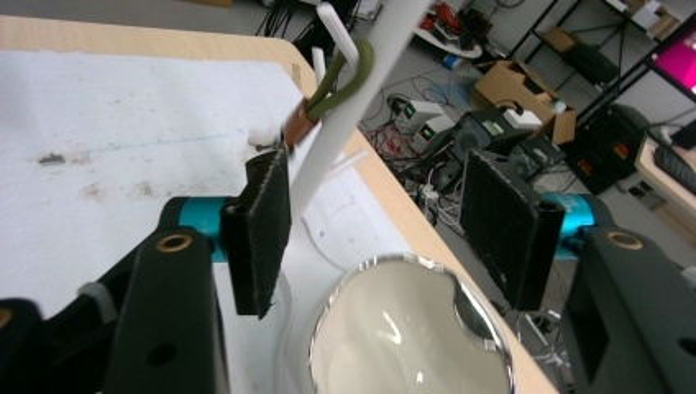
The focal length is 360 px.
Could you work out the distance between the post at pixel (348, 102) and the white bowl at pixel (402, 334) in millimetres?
178
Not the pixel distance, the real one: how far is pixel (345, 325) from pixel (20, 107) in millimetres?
322
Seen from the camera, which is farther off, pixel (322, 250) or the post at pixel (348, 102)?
pixel (322, 250)
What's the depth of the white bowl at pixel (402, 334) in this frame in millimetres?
274
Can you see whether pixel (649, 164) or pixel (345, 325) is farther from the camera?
pixel (649, 164)
